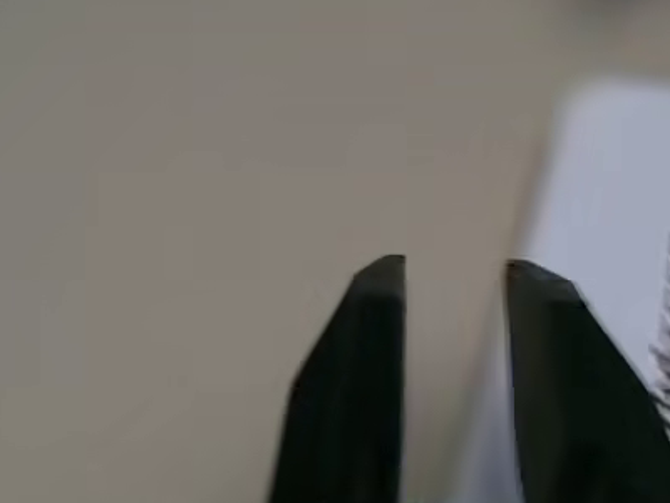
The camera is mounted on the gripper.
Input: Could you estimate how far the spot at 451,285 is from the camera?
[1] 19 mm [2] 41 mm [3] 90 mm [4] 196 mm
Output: [4]
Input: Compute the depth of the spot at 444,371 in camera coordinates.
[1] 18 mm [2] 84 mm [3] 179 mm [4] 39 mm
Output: [3]
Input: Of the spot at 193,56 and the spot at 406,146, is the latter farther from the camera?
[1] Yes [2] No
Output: [2]
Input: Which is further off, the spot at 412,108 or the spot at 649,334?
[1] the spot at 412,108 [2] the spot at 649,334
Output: [1]
